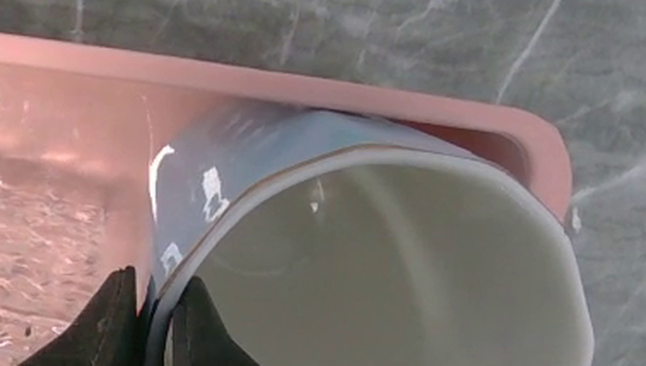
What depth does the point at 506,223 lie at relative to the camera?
0.154 metres

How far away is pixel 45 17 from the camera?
0.210 meters

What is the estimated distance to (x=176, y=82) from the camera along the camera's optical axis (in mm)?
145

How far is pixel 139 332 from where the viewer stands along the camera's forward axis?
104 mm

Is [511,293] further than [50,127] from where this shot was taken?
No

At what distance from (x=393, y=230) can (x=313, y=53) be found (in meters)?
0.075

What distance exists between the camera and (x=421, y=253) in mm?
181

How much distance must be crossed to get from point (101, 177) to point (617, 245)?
0.189 meters

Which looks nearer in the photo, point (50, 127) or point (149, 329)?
point (149, 329)

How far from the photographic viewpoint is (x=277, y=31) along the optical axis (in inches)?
9.15

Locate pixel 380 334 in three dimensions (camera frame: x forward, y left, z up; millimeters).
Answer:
(186, -13, -37)

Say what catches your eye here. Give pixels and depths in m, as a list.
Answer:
- pale blue mug [404, 283]: 0.185 m

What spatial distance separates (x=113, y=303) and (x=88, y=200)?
110 mm

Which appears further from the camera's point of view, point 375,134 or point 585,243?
point 585,243

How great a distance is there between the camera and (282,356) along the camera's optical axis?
0.189 m

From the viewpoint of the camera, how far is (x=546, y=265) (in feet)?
0.502

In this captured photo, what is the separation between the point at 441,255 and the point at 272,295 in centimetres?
5.1

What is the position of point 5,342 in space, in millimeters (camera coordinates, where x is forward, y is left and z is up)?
(145, 66, -33)
